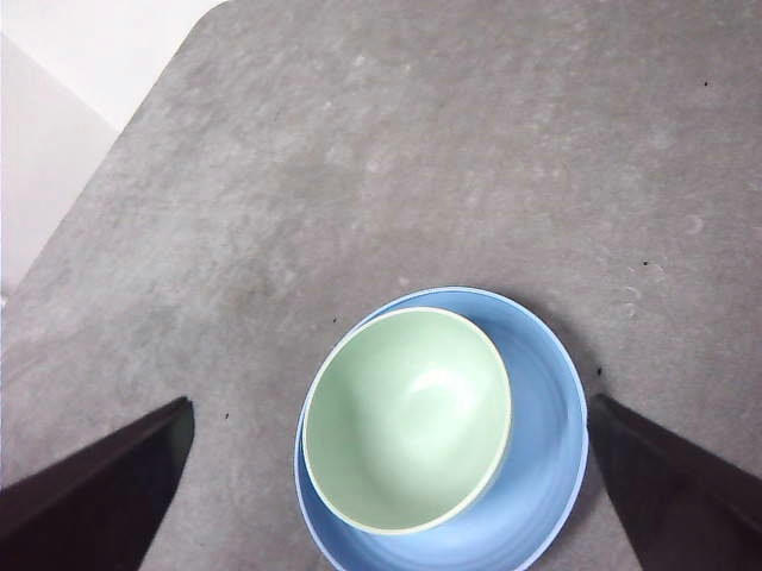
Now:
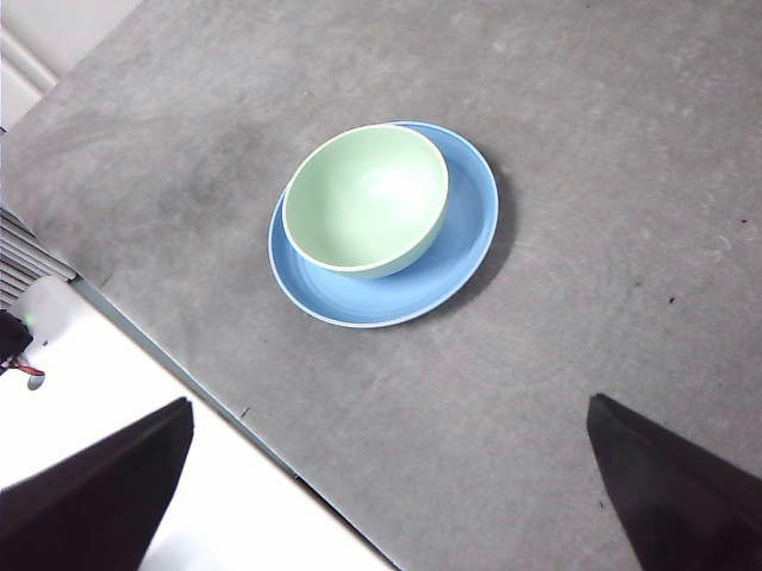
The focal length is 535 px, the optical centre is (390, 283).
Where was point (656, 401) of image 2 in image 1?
hidden
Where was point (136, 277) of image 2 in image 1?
hidden
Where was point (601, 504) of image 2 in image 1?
out of view
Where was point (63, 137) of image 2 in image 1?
[0, 375]
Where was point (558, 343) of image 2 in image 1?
hidden
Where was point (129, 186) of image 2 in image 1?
[59, 407]
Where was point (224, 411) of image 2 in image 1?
out of view
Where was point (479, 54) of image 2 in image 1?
[356, 179]
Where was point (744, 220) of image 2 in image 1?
[645, 262]
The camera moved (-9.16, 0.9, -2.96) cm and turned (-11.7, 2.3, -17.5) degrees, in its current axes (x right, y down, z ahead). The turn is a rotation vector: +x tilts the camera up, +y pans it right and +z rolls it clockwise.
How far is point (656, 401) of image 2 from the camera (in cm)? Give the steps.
In image 1: hidden, so can't triangulate
Estimated depth ≈ 35.0 cm
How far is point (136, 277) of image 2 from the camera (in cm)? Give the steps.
In image 1: hidden, so can't triangulate
Estimated depth ≈ 52.3 cm
